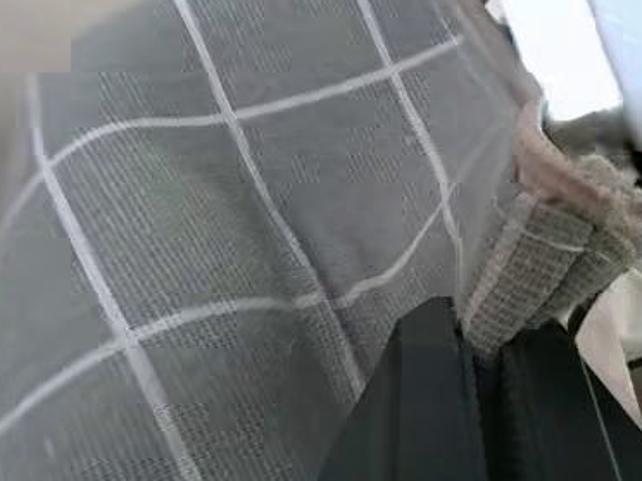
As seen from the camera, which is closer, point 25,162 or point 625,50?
point 625,50

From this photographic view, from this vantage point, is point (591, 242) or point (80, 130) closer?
point (591, 242)

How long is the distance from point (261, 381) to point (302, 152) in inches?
2.66

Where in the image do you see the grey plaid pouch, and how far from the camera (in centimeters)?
(245, 299), 13.0 centimeters

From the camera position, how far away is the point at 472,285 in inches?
2.97

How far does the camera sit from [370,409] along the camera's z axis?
0.070m

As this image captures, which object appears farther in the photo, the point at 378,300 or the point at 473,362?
the point at 378,300

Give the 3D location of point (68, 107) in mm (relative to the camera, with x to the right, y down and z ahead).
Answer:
(-59, -31, 169)

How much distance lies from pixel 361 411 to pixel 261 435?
0.130 feet

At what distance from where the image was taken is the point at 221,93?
6.76 inches

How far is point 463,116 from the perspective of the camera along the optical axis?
0.153m

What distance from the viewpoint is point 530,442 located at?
0.209 ft

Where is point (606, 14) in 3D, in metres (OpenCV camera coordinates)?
(0.044, -0.035, 0.101)

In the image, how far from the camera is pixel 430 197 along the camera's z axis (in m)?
0.143

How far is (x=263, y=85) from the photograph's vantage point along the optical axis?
0.566 ft

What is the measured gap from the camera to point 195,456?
0.339 feet

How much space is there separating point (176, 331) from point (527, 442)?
7.2cm

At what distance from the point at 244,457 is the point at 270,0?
122 mm
